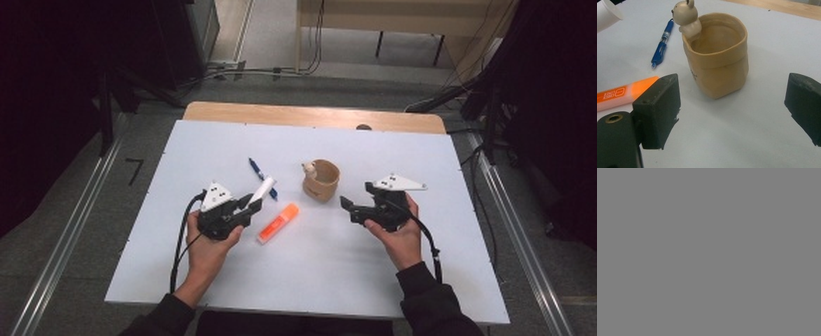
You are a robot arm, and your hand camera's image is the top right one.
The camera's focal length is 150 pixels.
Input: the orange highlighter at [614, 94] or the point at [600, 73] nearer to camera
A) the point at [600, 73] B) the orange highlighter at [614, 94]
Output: B) the orange highlighter at [614, 94]
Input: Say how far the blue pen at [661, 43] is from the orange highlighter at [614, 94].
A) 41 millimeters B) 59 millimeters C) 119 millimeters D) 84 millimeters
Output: C) 119 millimeters
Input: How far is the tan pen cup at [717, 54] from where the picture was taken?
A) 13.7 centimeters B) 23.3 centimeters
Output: A) 13.7 centimeters
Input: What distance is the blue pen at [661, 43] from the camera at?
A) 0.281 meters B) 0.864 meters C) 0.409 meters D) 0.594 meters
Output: A) 0.281 meters
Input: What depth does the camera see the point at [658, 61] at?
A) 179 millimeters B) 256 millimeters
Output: B) 256 millimeters
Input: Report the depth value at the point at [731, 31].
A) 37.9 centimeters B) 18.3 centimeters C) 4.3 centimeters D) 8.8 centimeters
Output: B) 18.3 centimeters
